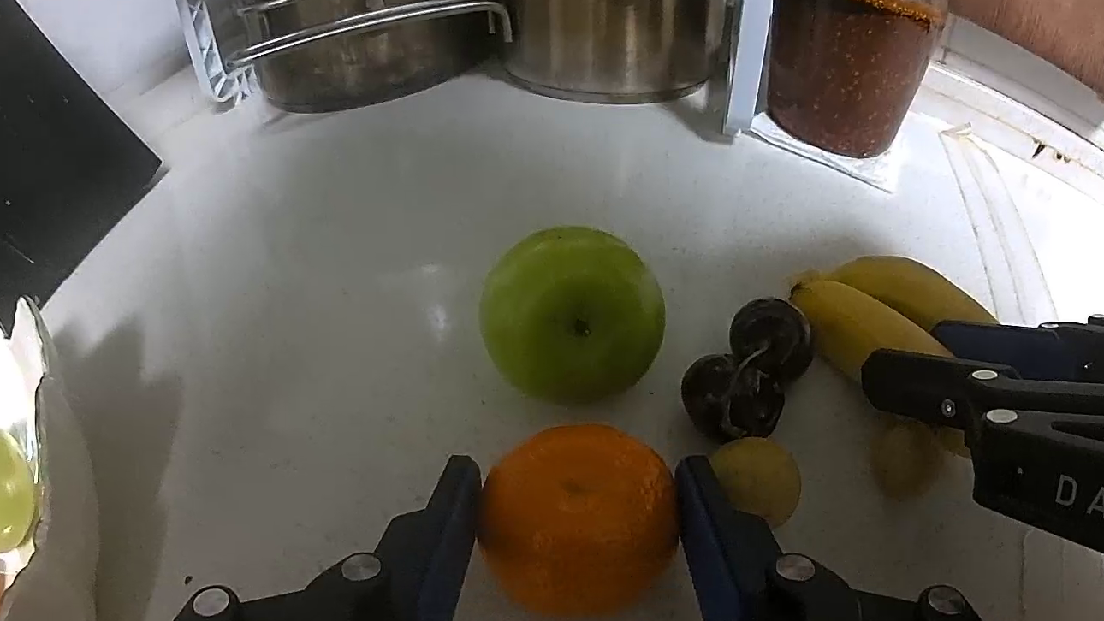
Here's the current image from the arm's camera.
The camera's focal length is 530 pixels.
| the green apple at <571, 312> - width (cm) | 5 |
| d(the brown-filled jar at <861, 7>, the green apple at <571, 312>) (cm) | 22 |
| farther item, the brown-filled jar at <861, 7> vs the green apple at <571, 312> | brown-filled jar |
